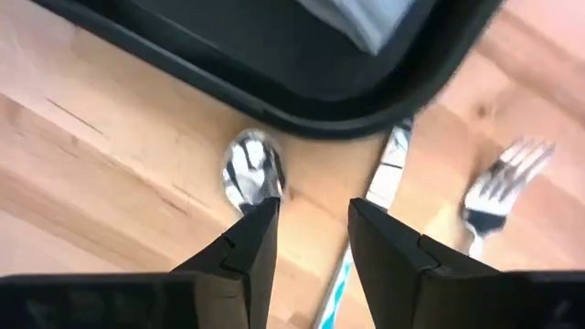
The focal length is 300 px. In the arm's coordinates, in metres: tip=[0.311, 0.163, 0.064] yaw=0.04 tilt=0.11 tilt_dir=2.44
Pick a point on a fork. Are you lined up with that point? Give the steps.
Fork: at (507, 178)
Going straight down, the gripper lands at: (318, 160)
Error right in the picture ≈ 0.115 m
Error up in the picture ≈ -0.011 m
Picture right, in the arm's axes = (cos(yaw), sin(yaw)) = (cos(0.04), sin(0.04)) = (0.999, 0.040)
Picture up, in the arm's axes = (-sin(yaw), cos(yaw)) = (-0.040, 0.999)
Move = error right × picture right + error up × picture up = 0.115 × (0.999, 0.040) + (-0.011) × (-0.040, 0.999) = (0.115, -0.006) m
Goal = tip + move = (0.311, 0.163) + (0.115, -0.006) = (0.426, 0.157) m
Distance to move = √(0.115² + (-0.006)²) = 0.115 m
Lined up (within 0.02 m)? 0.115 ≥ 0.02, so no
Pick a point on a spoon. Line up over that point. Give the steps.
Spoon: at (253, 174)
Going straight down, the gripper lands at: (318, 160)
Error right in the picture ≈ -0.035 m
Error up in the picture ≈ -0.003 m
Picture right, in the arm's axes = (cos(yaw), sin(yaw)) = (cos(0.04), sin(0.04)) = (0.999, 0.040)
Picture up, in the arm's axes = (-sin(yaw), cos(yaw)) = (-0.040, 0.999)
Move = error right × picture right + error up × picture up = -0.035 × (0.999, 0.040) + (-0.003) × (-0.040, 0.999) = (-0.035, -0.004) m
Goal = tip + move = (0.311, 0.163) + (-0.035, -0.004) = (0.276, 0.159) m
Distance to move = √((-0.035)² + (-0.004)²) = 0.035 m
Lined up already (within 0.02 m)? 0.035 ≥ 0.02, so no
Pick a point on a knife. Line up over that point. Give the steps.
Knife: at (393, 155)
Going straight down, the gripper lands at: (318, 160)
Error right in the picture ≈ 0.043 m
Error up in the picture ≈ 0.004 m
Picture right, in the arm's axes = (cos(yaw), sin(yaw)) = (cos(0.04), sin(0.04)) = (0.999, 0.040)
Picture up, in the arm's axes = (-sin(yaw), cos(yaw)) = (-0.040, 0.999)
Move = error right × picture right + error up × picture up = 0.043 × (0.999, 0.040) + 0.004 × (-0.040, 0.999) = (0.043, 0.006) m
Goal = tip + move = (0.311, 0.163) + (0.043, 0.006) = (0.354, 0.169) m
Distance to move = √(0.043² + 0.006²) = 0.043 m
Lined up already (within 0.02 m)? 0.043 ≥ 0.02, so no
